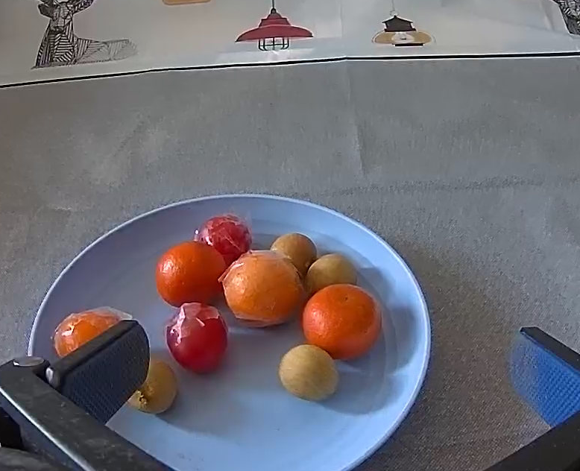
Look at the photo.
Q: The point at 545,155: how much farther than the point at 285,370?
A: 0.146 metres
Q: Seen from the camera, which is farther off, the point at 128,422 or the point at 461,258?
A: The point at 461,258
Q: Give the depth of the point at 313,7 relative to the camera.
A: 0.596 metres
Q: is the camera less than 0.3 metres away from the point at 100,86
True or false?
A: False
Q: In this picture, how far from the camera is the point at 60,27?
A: 0.589 metres
